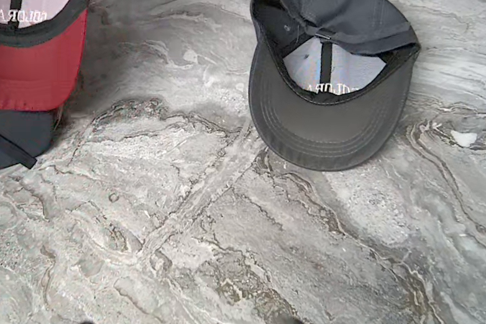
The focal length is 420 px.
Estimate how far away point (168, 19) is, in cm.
71.9
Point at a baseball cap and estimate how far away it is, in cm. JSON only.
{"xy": [336, 40], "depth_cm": 52.0}
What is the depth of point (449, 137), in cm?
41.5
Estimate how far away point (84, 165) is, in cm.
54.4
